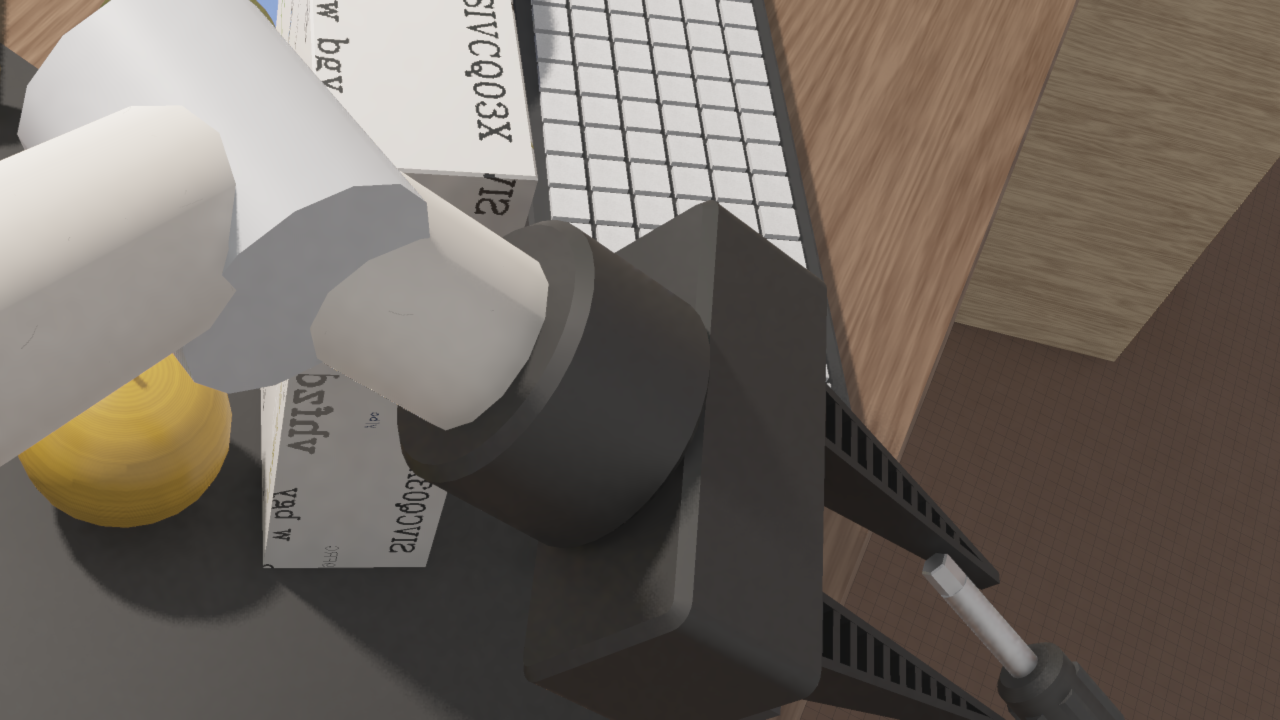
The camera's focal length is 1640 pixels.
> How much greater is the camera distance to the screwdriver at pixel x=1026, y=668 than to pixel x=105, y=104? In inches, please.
6.8 inches
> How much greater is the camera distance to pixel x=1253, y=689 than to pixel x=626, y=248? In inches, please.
47.6 inches
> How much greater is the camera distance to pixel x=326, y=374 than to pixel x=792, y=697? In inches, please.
4.6 inches
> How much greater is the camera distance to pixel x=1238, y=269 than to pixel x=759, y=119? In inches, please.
49.3 inches
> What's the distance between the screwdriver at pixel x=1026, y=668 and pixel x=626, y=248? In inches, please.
7.0 inches
